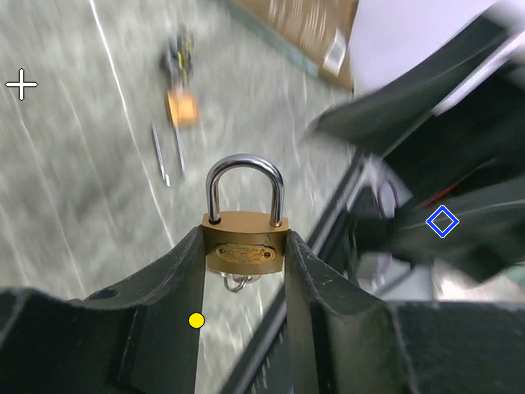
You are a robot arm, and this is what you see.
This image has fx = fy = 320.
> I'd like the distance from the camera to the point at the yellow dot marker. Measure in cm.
11.0
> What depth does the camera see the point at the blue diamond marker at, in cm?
11.6
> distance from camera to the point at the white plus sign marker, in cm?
21.5
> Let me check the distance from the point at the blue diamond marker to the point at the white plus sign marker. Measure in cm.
26.3
